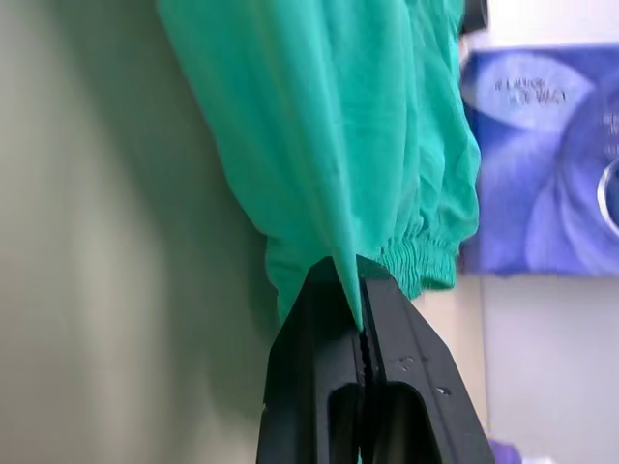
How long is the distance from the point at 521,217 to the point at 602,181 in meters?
0.085

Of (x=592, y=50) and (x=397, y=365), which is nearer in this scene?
(x=397, y=365)

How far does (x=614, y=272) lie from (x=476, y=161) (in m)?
0.251

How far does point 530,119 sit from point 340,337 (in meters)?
0.407

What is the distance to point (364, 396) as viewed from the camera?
0.061 meters

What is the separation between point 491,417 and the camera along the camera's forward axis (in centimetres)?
52.1

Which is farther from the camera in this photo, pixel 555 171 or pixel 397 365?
pixel 555 171

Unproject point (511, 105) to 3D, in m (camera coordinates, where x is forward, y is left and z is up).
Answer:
(0.385, -0.210, 0.126)

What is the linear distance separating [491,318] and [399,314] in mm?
523

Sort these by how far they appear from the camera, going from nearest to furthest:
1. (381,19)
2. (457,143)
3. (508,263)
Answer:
(381,19) → (457,143) → (508,263)

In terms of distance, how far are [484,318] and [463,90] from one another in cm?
30.9

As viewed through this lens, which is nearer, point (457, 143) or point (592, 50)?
point (457, 143)

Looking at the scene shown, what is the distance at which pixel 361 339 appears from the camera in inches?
2.64

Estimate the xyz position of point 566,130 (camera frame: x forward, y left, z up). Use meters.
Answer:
(0.376, -0.261, 0.099)

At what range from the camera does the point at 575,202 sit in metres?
0.369

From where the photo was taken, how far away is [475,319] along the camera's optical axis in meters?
0.488

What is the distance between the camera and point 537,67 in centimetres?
38.7

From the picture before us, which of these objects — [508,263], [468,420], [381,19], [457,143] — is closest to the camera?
[468,420]

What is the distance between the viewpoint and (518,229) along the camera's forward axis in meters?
0.371

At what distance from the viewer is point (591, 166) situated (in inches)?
14.60

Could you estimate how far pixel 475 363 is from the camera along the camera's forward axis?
1.557 ft

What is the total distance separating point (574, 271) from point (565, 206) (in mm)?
64

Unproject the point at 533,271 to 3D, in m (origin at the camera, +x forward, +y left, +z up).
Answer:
(0.369, -0.223, -0.040)
